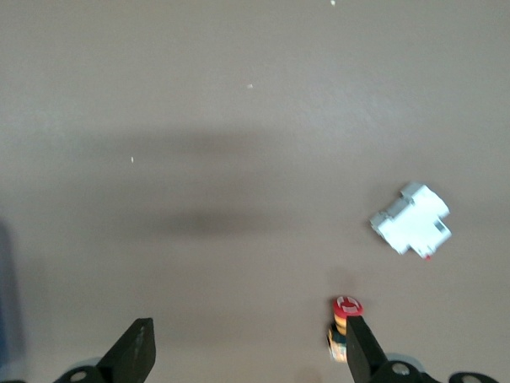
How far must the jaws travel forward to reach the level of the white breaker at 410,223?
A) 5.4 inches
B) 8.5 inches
B
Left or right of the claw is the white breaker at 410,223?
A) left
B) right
B
